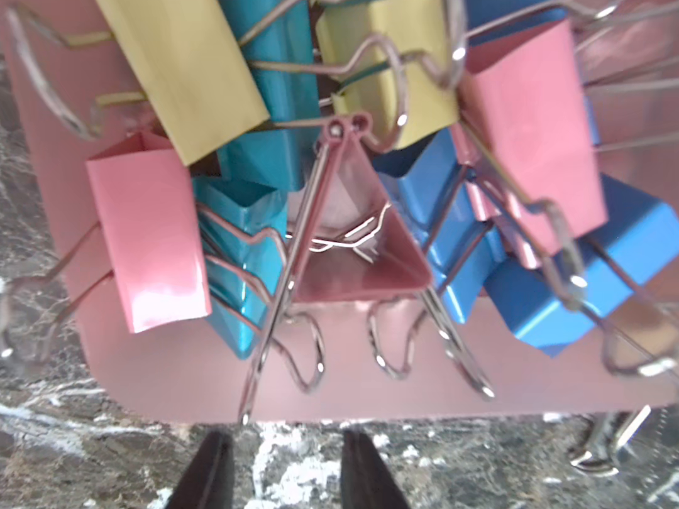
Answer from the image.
<question>Is the pink clip at (135, 173) higher or lower than the gripper's aim point in the wrist camera, and by what distance? Report lengths in centimeters. Use signs: + is up.</question>
<answer>4.8</answer>
<question>The blue binder clip at (420, 171): still ahead of the fingertips after they advance 3 cm in the direction they face?</question>
<answer>Yes.</answer>
<question>In the image, to point at the blue binder clip at (420, 171), up or down for the end effector?</question>
<answer>up</answer>
<question>how much further forward from the gripper tips to the pink clip at (135, 173)
Report lengths in centimeters.</question>
<answer>3.8</answer>
<question>lateral offset of the pink clip at (135, 173) from the end effector's fingertips. Report lengths in centimeters. Use signs: + is left.</question>
<answer>3.9</answer>
